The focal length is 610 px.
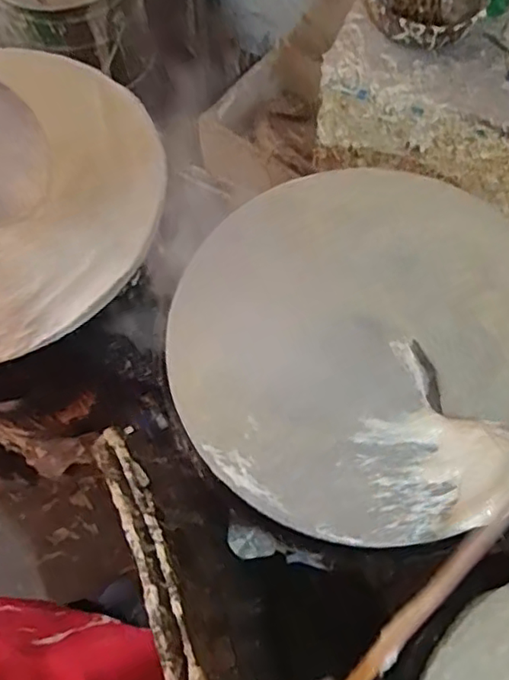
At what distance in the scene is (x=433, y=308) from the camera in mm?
573

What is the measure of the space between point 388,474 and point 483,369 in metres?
0.134

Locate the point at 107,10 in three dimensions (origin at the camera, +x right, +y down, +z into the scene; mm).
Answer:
(-287, -647, 1279)

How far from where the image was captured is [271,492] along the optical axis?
51.5 centimetres

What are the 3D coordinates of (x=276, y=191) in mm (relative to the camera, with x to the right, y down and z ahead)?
(24, -155, 651)

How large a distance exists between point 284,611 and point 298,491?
0.758 meters

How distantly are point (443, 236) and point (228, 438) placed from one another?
0.970 ft

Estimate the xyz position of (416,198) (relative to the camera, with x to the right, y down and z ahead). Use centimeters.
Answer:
(17.0, -14.6, 63.4)

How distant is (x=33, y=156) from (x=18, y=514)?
115.5 cm

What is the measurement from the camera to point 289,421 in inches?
21.14

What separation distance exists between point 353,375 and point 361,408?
0.033 metres

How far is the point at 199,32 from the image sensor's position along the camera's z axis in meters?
1.671

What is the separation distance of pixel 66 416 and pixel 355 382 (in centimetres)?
40.8

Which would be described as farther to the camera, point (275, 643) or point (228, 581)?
point (275, 643)

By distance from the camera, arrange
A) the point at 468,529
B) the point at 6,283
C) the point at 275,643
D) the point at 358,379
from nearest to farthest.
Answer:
the point at 468,529
the point at 358,379
the point at 6,283
the point at 275,643

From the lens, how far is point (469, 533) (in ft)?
1.604

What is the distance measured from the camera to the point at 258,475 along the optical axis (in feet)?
1.714

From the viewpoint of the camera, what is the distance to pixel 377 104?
0.752 meters

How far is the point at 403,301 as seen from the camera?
57.5 cm

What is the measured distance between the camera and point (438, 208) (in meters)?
0.628

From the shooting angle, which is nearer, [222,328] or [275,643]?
[222,328]

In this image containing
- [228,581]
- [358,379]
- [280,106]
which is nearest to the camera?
[358,379]

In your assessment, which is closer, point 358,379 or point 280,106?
point 358,379
